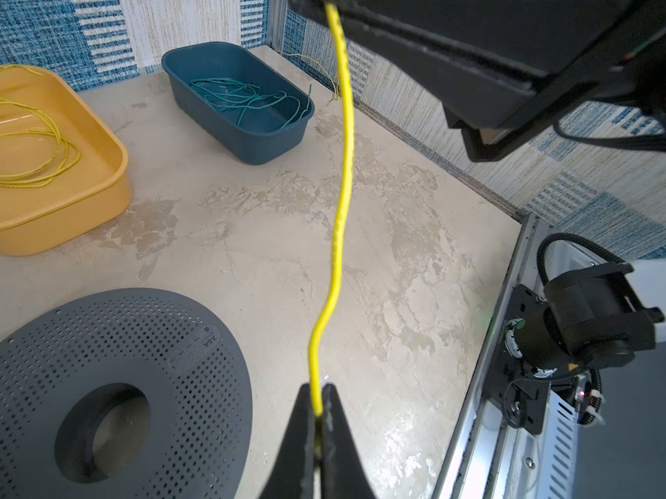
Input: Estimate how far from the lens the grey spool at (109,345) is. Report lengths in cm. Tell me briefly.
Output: 21.5 cm.
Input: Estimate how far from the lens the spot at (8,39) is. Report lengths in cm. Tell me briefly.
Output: 36.4 cm.
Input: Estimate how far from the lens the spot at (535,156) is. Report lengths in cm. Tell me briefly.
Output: 54.0 cm.
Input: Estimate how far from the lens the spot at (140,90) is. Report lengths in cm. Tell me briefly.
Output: 47.4 cm.
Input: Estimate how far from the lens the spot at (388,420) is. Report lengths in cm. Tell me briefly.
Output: 31.0 cm.
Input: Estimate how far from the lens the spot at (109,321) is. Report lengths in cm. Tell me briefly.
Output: 22.2 cm.
